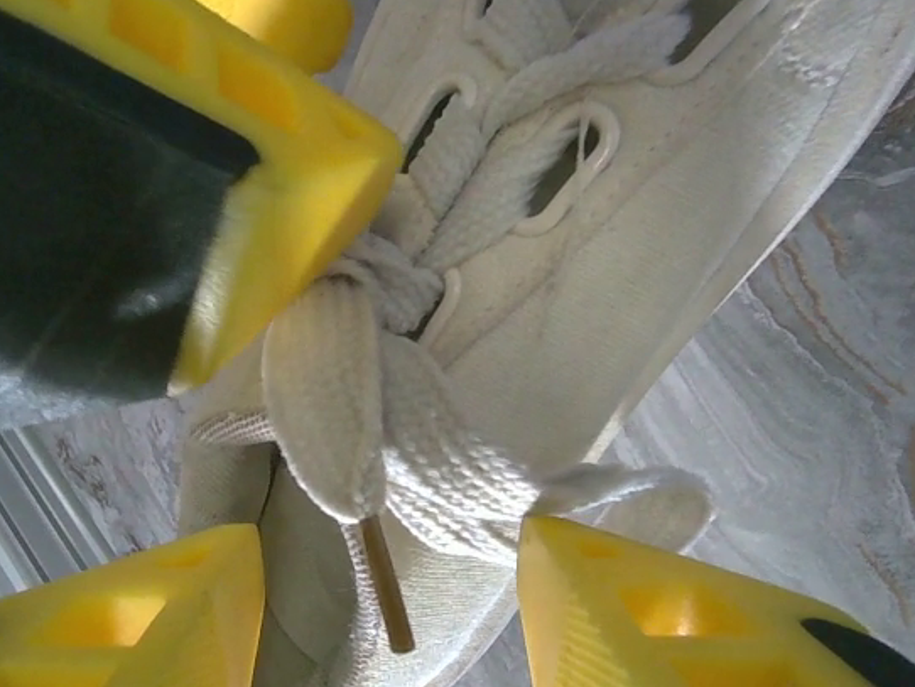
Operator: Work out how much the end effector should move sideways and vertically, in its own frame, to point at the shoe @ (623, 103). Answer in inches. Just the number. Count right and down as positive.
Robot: (1.4, -2.2)
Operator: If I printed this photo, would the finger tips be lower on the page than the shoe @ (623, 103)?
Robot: yes
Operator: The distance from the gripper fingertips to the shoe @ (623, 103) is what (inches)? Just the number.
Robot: 3.0
